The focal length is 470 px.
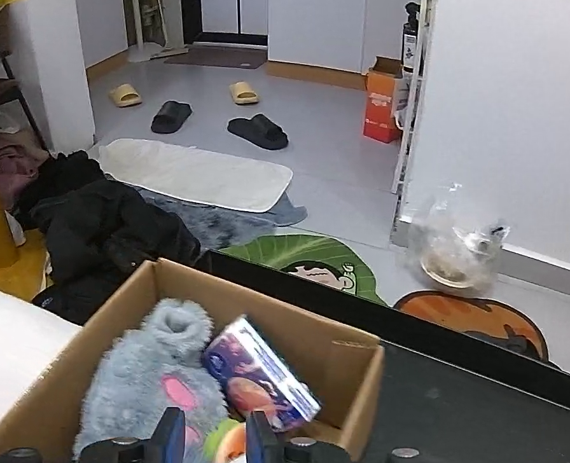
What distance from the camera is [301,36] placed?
2.229 meters

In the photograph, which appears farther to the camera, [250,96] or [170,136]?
[250,96]

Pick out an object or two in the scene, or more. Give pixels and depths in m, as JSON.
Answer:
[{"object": "white mat", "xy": [197, 173], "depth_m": 1.503}]

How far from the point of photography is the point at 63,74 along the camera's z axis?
1428 millimetres

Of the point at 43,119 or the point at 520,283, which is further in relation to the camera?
the point at 43,119

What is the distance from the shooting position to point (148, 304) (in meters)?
0.287

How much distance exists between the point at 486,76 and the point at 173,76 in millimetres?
1807

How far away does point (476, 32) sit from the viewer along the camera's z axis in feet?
3.047

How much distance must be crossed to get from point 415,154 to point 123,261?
0.730 metres

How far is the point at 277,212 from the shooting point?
4.423 ft

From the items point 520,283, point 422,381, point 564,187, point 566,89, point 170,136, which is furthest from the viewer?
point 170,136

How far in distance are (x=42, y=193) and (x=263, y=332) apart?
4.044 ft

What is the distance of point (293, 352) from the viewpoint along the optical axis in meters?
0.279

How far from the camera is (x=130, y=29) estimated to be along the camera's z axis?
2654 millimetres

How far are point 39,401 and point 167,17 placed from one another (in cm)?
303.7

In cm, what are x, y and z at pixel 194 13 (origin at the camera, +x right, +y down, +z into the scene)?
(-53.5, -144.6, 282.5)

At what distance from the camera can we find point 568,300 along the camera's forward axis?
3.784ft

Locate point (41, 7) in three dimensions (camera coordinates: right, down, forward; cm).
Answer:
(-72.3, -74.5, 123.6)
